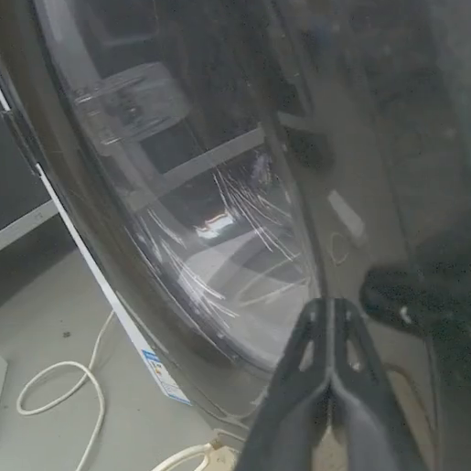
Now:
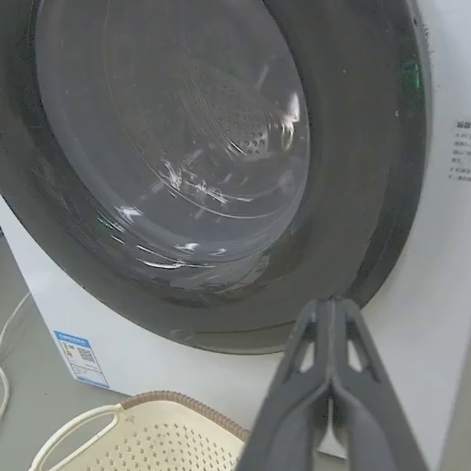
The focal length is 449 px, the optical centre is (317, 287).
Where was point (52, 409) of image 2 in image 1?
[145, 427]
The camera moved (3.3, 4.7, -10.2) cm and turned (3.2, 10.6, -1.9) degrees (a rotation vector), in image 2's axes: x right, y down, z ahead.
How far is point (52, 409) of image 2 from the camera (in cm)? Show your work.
Same point in image 1: (145, 427)
Lens distortion: small
Corrected for the turn = (145, 427) rotated by (-3.2, -10.6, 1.9) degrees = (31, 462)
Shift in y = 462 − 409 = 53 px
Pixels from centre = 462 − 287 = 175 px
Depth = (focal length × move down − pixels from centre × move ahead) ÷ shift = (449 × 4.7 − 175 × (-10.2)) ÷ 53 = (2110.3 − (-1785)) ÷ 53 = 3895.3 ÷ 53 = 73.5 cm
